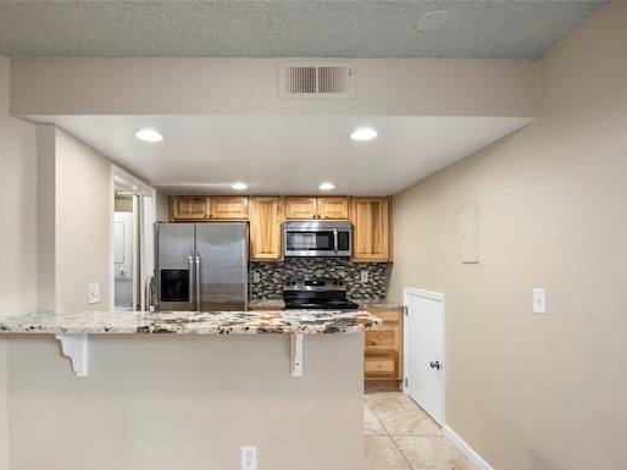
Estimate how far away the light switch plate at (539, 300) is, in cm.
168.6
